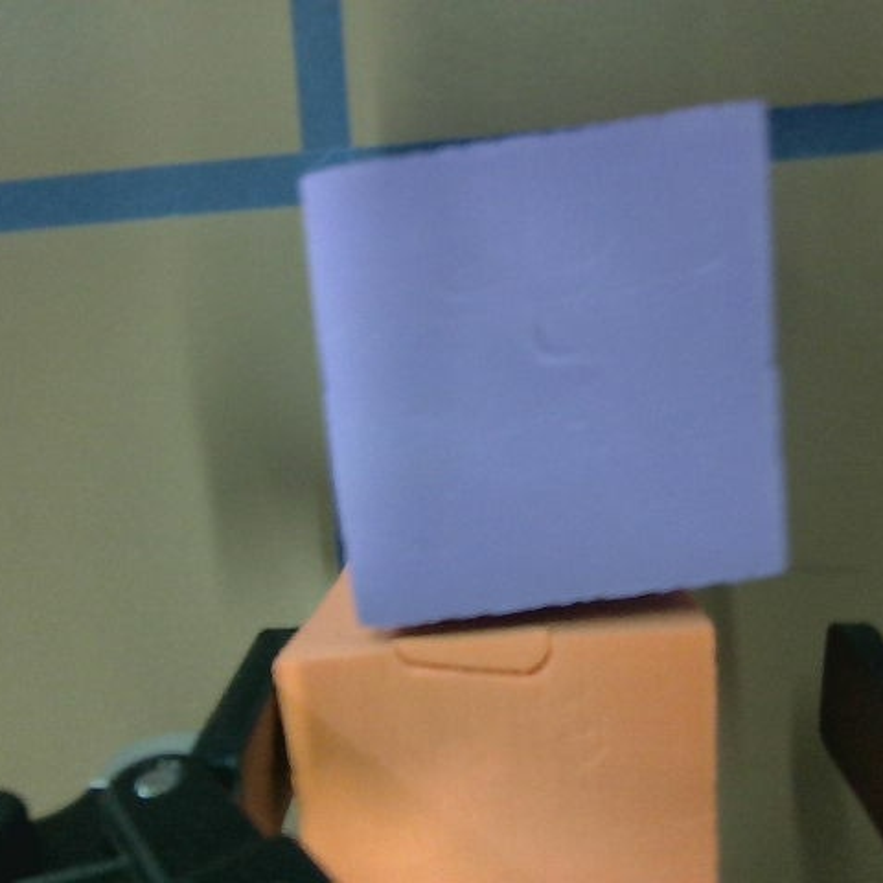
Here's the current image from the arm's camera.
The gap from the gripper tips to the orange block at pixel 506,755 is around 4.1 centimetres.
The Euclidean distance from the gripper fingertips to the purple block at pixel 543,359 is 7.0 centimetres.
